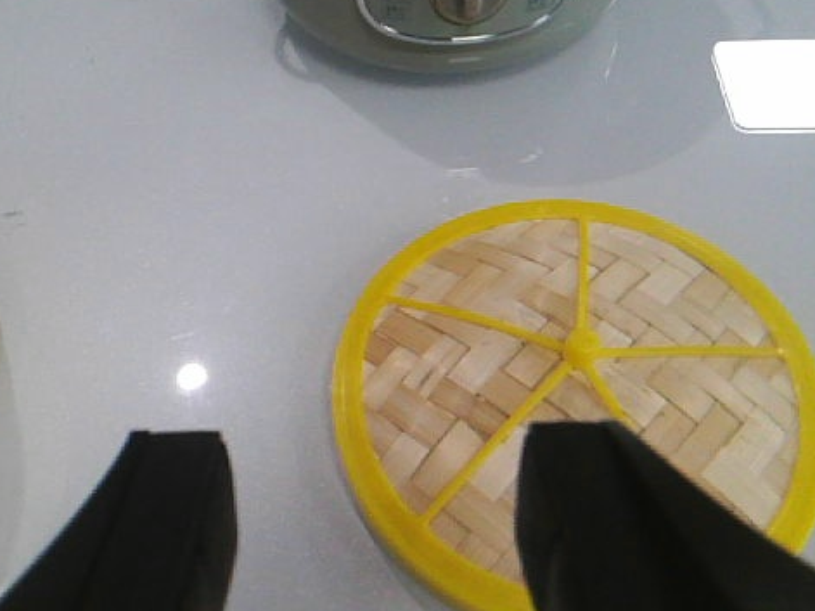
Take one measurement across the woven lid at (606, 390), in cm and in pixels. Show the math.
True span: about 21.9 cm
Endpoints: (350, 478), (794, 327)
Span in the image = sqrt((794 - 350)^2 + (478 - 327)^2) = 469 px
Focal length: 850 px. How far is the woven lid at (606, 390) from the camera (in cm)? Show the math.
Depth = focal length * true span / span in the image = 850 * 21.9 / 469 = 39.7 cm
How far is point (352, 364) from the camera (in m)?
0.404
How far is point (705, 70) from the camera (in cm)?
54.3
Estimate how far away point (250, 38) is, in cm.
58.3
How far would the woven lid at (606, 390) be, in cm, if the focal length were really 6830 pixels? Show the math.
Depth = focal length * true span / span in the image = 6830 * 21.9 / 469 = 318.9 cm
